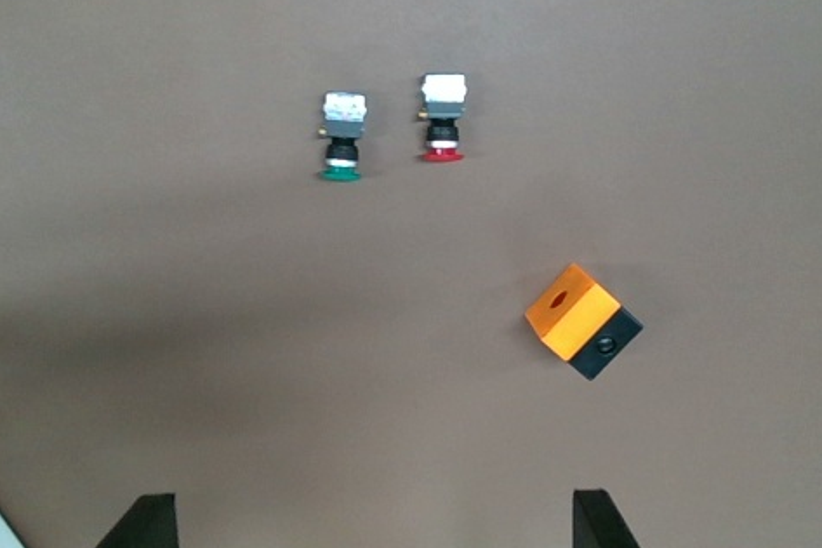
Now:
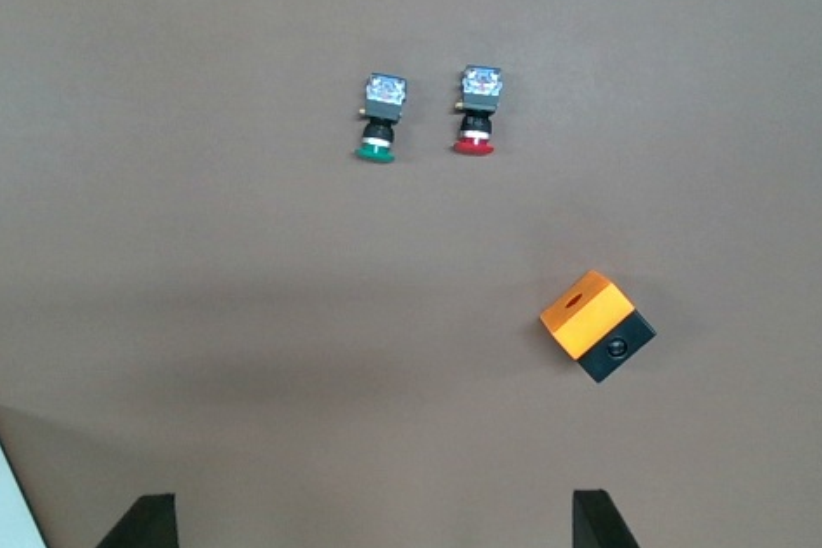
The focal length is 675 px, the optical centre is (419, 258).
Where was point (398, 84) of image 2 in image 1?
[357, 100]
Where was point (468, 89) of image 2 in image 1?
[430, 97]
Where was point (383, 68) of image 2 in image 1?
[338, 84]
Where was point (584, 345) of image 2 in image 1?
[574, 346]
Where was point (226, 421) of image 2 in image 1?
[223, 453]
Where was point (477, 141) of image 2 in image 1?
[444, 152]
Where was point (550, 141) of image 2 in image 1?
[519, 139]
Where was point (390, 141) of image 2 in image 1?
[355, 160]
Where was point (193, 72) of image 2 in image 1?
[136, 106]
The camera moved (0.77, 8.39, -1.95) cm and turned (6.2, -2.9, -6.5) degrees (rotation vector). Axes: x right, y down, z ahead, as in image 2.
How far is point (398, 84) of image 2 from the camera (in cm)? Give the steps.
Match in image 1: (357, 100)
Lens distortion: small
Corrected for the turn = (357, 100) rotated by (-6.2, 2.9, 6.5) degrees = (406, 172)
Shift in y = 172 − 84 = 88 px
Pixels from centre = 172 − 258 = -86 px
Depth = (focal length × move down − pixels from centre × move ahead) / shift = (675 × 8.39 − (-86) × (-1.95)) / 88 = (5663.25 − 167.7) / 88 = 5495.55 / 88 = 62.4 cm
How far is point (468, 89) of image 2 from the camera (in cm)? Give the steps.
Match in image 1: (430, 97)
Lens distortion: small
Corrected for the turn = (430, 97) rotated by (-6.2, 2.9, 6.5) degrees = (477, 176)
Shift in y = 176 − 89 = 87 px
Pixels from centre = 176 − 258 = -82 px
Depth = (focal length × move down − pixels from centre × move ahead) / shift = (675 × 8.39 − (-82) × (-1.95)) / 87 = (5663.25 − 159.9) / 87 = 5503.35 / 87 = 63.3 cm
